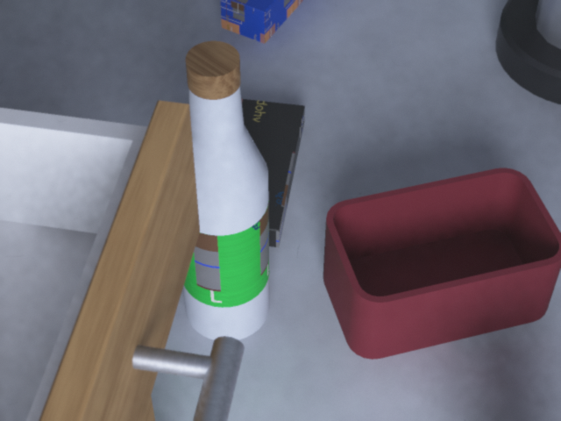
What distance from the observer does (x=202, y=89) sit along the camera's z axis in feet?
1.920

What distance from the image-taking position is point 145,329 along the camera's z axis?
1.215 ft

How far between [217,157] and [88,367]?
315 mm

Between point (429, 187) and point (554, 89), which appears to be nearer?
point (429, 187)

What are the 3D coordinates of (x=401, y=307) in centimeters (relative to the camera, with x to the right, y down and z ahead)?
(7.9, 6.3, 69.2)

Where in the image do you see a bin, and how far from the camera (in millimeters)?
(438, 252), 790 millimeters

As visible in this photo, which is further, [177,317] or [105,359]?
[177,317]

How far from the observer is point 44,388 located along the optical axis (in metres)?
0.326

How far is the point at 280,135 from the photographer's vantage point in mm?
845

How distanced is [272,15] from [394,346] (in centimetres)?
35.0

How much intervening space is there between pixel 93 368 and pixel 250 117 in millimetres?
558

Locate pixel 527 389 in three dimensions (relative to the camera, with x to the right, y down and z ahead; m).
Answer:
(0.166, 0.120, 0.716)

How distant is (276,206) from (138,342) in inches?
17.32

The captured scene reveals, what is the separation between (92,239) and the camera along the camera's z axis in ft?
1.446

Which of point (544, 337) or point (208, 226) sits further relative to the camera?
point (544, 337)

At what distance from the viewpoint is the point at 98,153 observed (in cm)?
40.5

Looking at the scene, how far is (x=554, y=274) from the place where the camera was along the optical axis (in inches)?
28.20

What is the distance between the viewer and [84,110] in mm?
893
